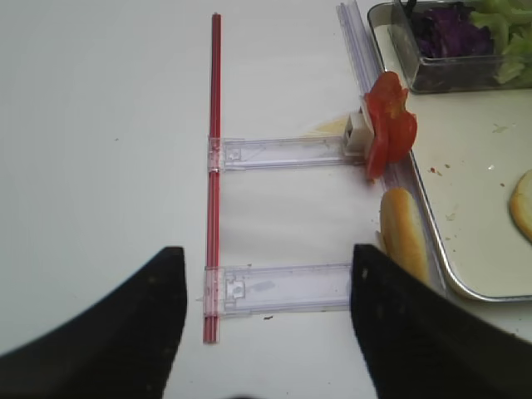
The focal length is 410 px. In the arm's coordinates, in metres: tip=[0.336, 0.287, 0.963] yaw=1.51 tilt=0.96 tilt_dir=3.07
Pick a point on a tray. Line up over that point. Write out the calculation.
Tray: pixel (471, 154)
Spot straight below the gripper: (261, 378)
Gap right in the picture ≈ 0.205 m
Gap up in the picture ≈ 0.197 m
Picture right, in the arm's axes = (cos(yaw), sin(yaw)) = (cos(1.51), sin(1.51)) = (0.061, 0.998)
Picture up, in the arm's axes = (-sin(yaw), cos(yaw)) = (-0.998, 0.061)
Move = gap right * picture right + gap up * picture up = 0.205 * (0.061, 0.998) + 0.197 * (-0.998, 0.061) = (-0.184, 0.217) m
New position = tip + move = (0.336, 0.287) + (-0.184, 0.217) = (0.152, 0.504) m
Length of the move = sqrt((-0.184)^2 + 0.217^2) = 0.285 m
Lined up to begin with (within 0.02 m)? 0.285 >= 0.02, so no
